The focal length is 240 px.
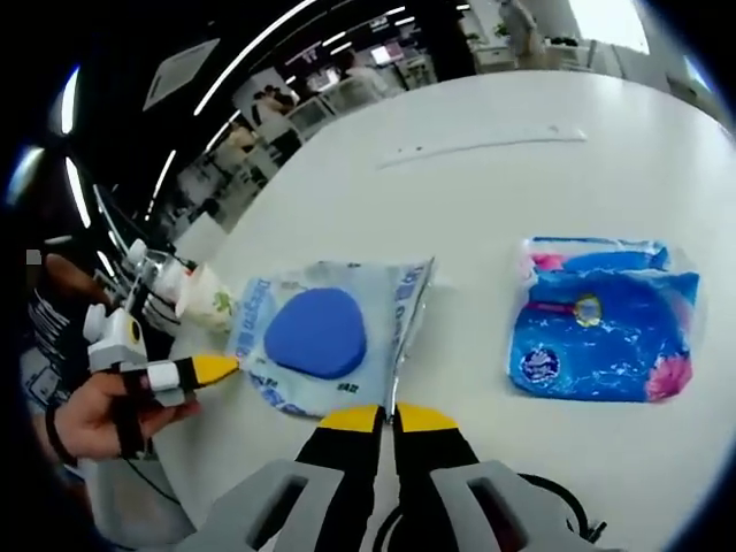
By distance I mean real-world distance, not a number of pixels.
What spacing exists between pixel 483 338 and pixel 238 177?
4819mm

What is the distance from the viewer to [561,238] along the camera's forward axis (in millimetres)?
143

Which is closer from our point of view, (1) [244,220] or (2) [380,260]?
(2) [380,260]

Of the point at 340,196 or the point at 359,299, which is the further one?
the point at 340,196

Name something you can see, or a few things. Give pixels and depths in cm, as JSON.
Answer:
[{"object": "thin white strip", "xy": [483, 147], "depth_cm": 25.2}]

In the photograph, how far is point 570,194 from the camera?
15.6 centimetres

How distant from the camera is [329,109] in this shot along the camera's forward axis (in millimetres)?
1896

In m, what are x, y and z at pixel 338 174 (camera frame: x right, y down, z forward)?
(-0.074, -0.201, 0.395)

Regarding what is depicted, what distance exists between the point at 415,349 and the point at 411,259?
0.079 metres

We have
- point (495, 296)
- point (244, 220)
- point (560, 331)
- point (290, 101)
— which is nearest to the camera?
point (560, 331)

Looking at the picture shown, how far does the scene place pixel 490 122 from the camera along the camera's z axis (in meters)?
0.286

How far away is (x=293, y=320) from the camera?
20.4 cm

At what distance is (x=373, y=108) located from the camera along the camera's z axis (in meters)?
0.686

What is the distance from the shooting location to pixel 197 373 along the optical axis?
0.546 feet

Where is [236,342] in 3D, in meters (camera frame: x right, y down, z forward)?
(-0.153, 0.058, 0.222)

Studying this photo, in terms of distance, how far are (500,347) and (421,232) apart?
0.411ft

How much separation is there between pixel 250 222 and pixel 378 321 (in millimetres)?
486

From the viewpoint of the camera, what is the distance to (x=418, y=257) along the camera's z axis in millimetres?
199
